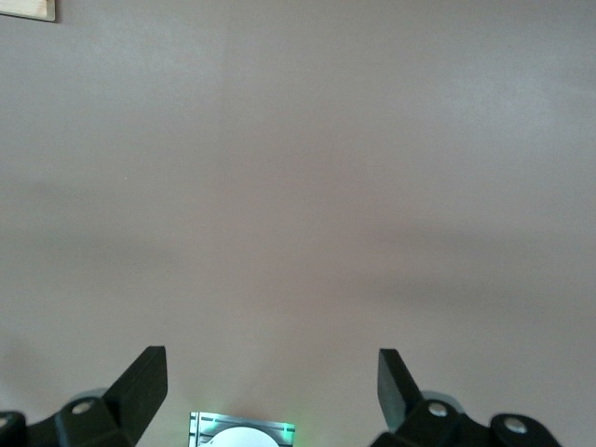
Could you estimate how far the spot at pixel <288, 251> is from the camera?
Around 0.575 m.
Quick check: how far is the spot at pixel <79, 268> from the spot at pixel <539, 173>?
That's roughly 0.741 m.
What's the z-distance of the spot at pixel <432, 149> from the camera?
That's 0.527 m.
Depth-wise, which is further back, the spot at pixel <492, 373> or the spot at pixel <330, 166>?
The spot at pixel <492, 373> is further away.
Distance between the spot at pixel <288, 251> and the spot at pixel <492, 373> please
It comes to 0.422 m.
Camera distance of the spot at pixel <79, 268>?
0.593 m, roughly.
